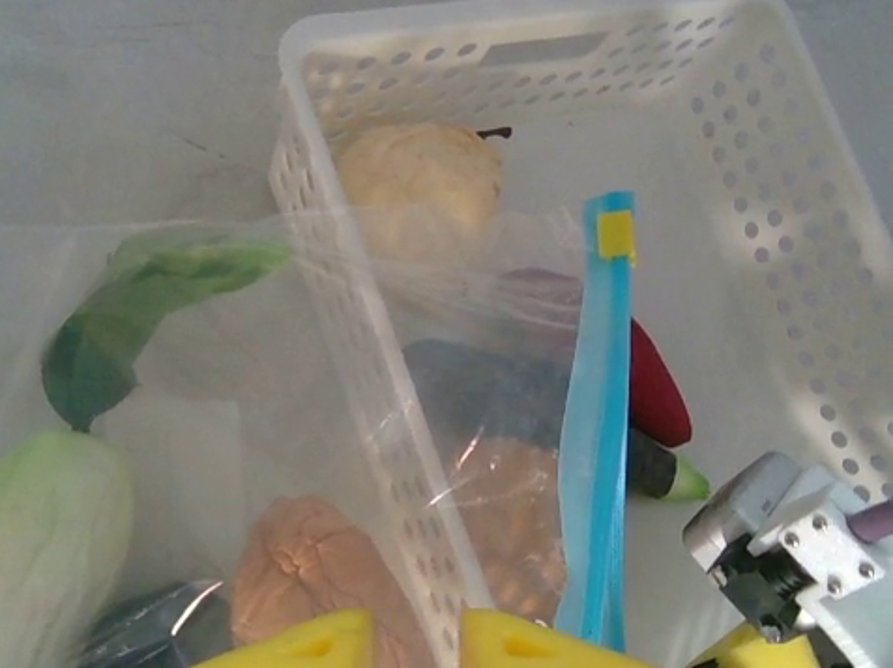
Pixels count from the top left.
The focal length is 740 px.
The zip-top bag at (x=201, y=360) sits toward which compass direction, east or west, if this photo was taken with the camera level and looking south?
Answer: east
Hooking the white basket at (x=798, y=201) and towing it rightward across the picture would take it which way, toward the centre or away from the centre?
Answer: away from the centre
